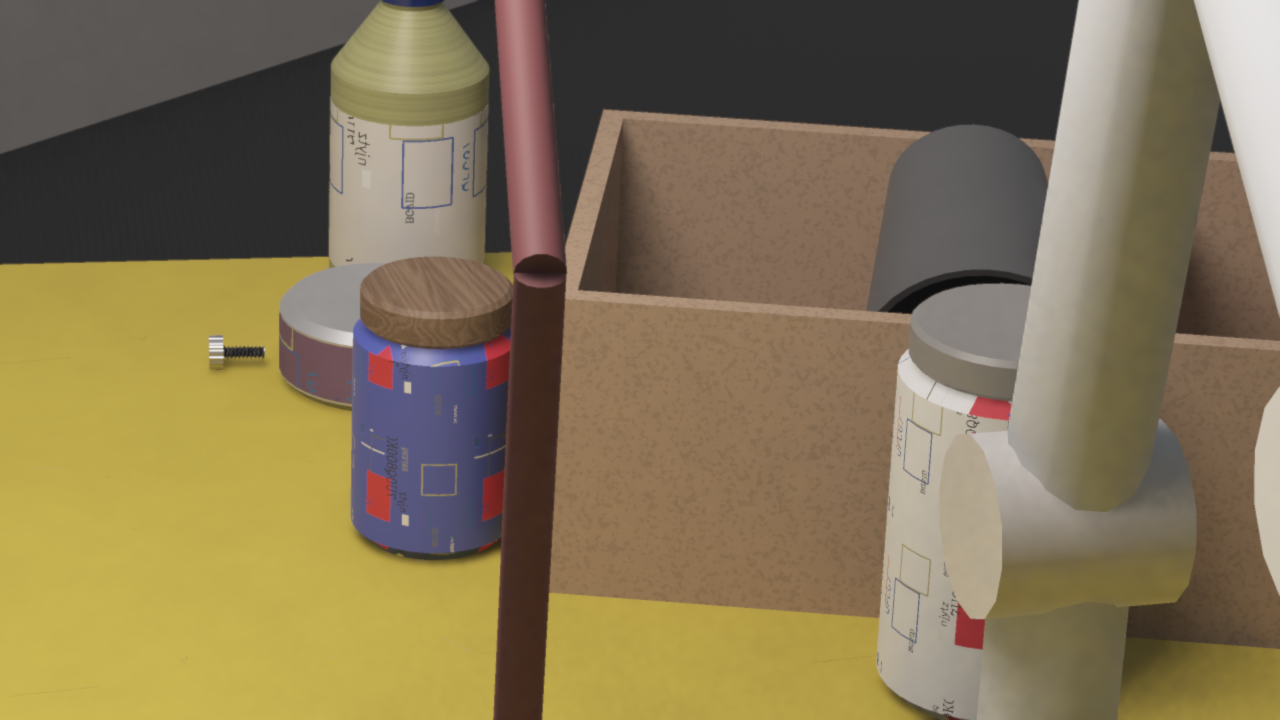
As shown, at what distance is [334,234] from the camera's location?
5.733 feet

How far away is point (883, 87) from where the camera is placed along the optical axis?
15.661ft

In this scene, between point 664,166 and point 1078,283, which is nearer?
point 1078,283

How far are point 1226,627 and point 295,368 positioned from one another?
16.02 inches

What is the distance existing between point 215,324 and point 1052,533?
1.928ft

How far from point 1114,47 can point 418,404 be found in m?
0.424

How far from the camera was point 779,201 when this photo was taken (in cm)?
164.3

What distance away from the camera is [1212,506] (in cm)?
147.1

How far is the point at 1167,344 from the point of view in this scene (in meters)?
1.213

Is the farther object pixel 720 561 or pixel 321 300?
pixel 321 300

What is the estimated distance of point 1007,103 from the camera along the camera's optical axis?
15.553 ft

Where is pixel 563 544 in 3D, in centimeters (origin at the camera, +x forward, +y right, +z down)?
(150.0, -2.9, 6.9)

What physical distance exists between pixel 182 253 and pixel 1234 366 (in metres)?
2.855

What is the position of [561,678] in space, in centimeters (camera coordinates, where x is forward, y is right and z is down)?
(144.8, -2.8, 11.5)

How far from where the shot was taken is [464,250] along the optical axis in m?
1.742

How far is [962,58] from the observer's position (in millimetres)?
4880

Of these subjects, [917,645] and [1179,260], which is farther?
[917,645]
